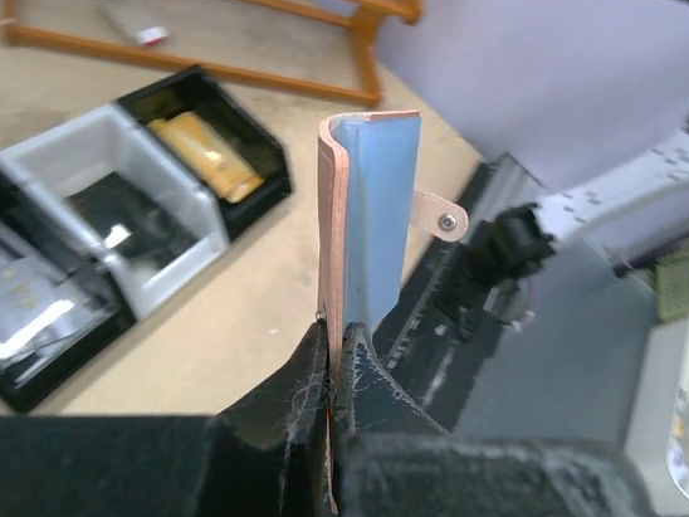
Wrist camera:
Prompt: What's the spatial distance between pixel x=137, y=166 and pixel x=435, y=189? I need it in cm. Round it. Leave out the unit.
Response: 45

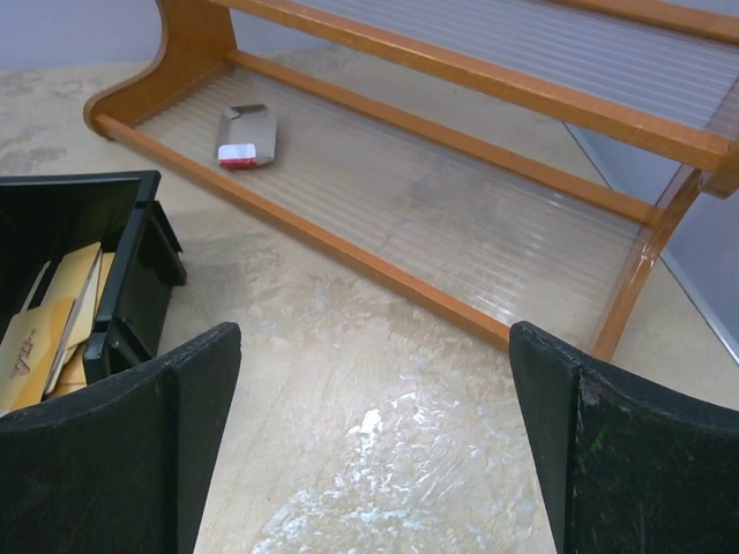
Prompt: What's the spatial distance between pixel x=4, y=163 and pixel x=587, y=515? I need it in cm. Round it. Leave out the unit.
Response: 53

